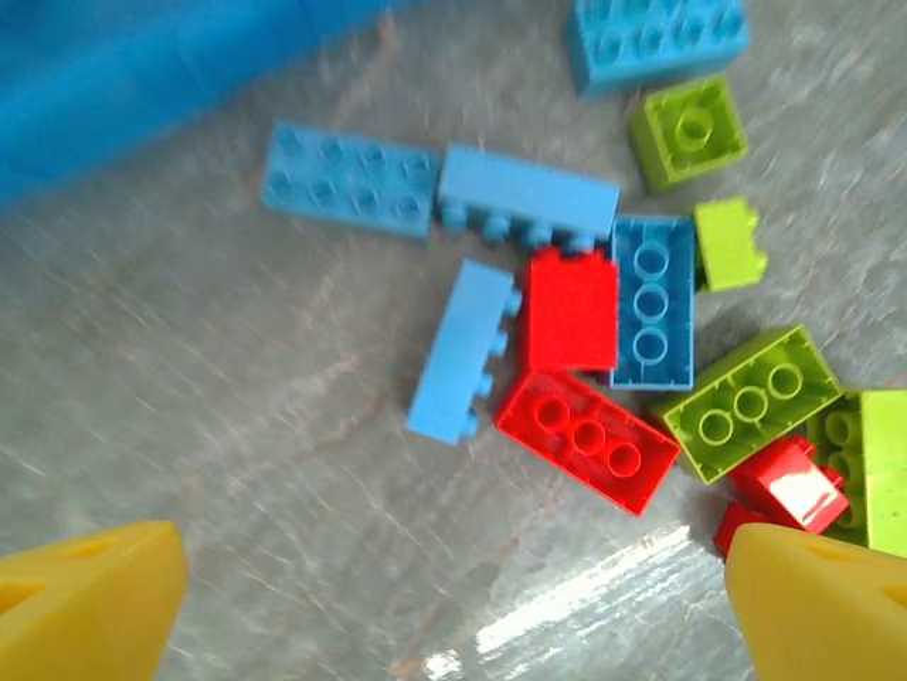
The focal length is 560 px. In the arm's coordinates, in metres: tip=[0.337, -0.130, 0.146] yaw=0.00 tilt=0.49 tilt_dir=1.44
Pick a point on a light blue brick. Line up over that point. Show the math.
Light blue brick: at (455, 379)
Where the gripper would land: (434, 438)
Offset right in the picture: about 0.007 m
Offset up in the picture: about 0.025 m
Picture right, in the arm's axes = (cos(yaw), sin(yaw)) = (cos(0.00), sin(0.00)) = (1.000, 0.000)
Picture up, in the arm's axes = (-sin(yaw), cos(yaw)) = (0.000, 1.000)
Move = offset right * picture right + offset up * picture up = 0.007 * (1.000, 0.000) + 0.025 * (0.000, 1.000) = (0.007, 0.025) m
New position = tip + move = (0.337, -0.130) + (0.007, 0.025) = (0.344, -0.105) m
Length of the move = sqrt(0.007^2 + 0.025^2) = 0.026 m
Lined up to begin with (within 0.02 m)? 0.026 >= 0.02, so no
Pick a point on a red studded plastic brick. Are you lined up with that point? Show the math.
Red studded plastic brick: at (553, 412)
Where the gripper would land: (434, 438)
Offset right in the picture: about 0.044 m
Offset up in the picture: about 0.012 m
Picture right, in the arm's axes = (cos(yaw), sin(yaw)) = (cos(0.00), sin(0.00)) = (1.000, 0.000)
Picture up, in the arm's axes = (-sin(yaw), cos(yaw)) = (0.000, 1.000)
Move = offset right * picture right + offset up * picture up = 0.044 * (1.000, 0.000) + 0.012 * (0.000, 1.000) = (0.044, 0.012) m
New position = tip + move = (0.337, -0.130) + (0.044, 0.012) = (0.381, -0.118) m
Length of the move = sqrt(0.044^2 + 0.012^2) = 0.046 m
Lined up (within 0.02 m)? 0.046 >= 0.02, so no
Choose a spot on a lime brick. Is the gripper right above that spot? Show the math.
Lime brick: at (688, 134)
Where the gripper would land: (434, 438)
Offset right in the picture: about 0.099 m
Offset up in the picture: about 0.119 m
Picture right, in the arm's axes = (cos(yaw), sin(yaw)) = (cos(0.00), sin(0.00)) = (1.000, 0.000)
Picture up, in the arm's axes = (-sin(yaw), cos(yaw)) = (0.000, 1.000)
Move = offset right * picture right + offset up * picture up = 0.099 * (1.000, 0.000) + 0.119 * (0.000, 1.000) = (0.099, 0.119) m
New position = tip + move = (0.337, -0.130) + (0.099, 0.119) = (0.436, -0.011) m
Length of the move = sqrt(0.099^2 + 0.119^2) = 0.155 m
Lined up (within 0.02 m)? 0.155 >= 0.02, so no
